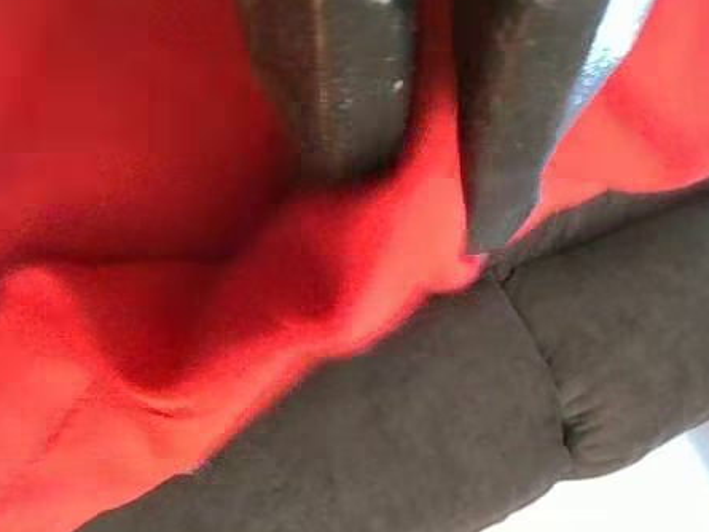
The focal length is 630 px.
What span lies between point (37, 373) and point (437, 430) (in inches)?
18.96

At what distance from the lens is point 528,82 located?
5.9 centimetres

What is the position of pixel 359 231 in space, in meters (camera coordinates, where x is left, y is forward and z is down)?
(-0.001, 0.069, -0.004)

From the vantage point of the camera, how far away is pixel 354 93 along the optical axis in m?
0.060

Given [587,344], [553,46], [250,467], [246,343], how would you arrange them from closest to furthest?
[553,46] < [246,343] < [250,467] < [587,344]

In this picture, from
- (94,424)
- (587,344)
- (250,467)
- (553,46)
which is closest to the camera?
(553,46)

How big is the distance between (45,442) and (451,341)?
1.635 ft

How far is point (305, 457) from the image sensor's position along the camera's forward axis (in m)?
0.510

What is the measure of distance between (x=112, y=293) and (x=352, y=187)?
4.2 centimetres

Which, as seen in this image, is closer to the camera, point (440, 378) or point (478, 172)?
point (478, 172)

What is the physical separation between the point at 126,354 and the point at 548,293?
0.592 m

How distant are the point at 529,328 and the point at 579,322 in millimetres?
50

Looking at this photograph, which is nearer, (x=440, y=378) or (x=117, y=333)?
(x=117, y=333)

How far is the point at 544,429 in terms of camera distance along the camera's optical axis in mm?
581

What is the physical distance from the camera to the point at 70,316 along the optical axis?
0.291 feet

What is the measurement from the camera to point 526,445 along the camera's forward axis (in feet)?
1.870

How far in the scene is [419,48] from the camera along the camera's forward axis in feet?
0.217

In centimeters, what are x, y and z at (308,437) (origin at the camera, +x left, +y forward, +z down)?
(3.8, 51.6, 13.8)

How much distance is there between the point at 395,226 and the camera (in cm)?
7.0

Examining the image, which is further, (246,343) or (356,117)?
(246,343)

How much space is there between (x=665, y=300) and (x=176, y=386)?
625mm

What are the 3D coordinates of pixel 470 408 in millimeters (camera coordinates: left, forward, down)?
(-102, 558, 125)

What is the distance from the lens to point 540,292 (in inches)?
24.99
